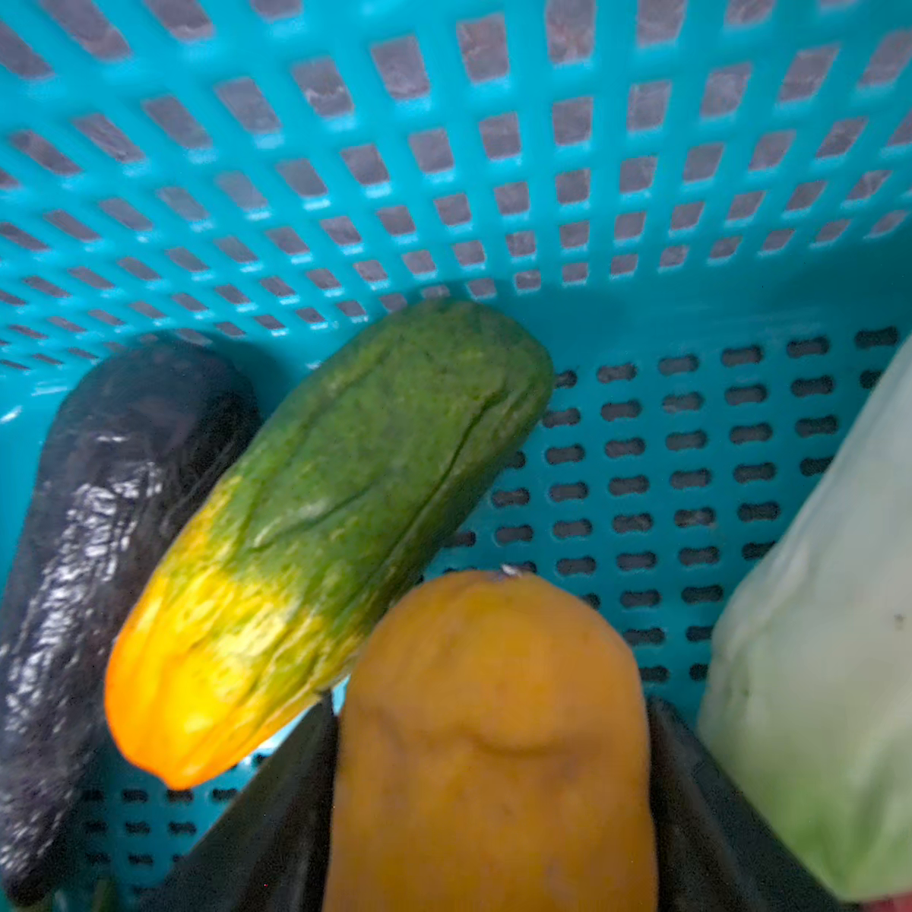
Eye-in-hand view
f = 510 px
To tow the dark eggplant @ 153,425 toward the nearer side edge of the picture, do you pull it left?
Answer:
yes
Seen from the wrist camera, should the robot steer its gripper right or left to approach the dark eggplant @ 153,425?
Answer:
left
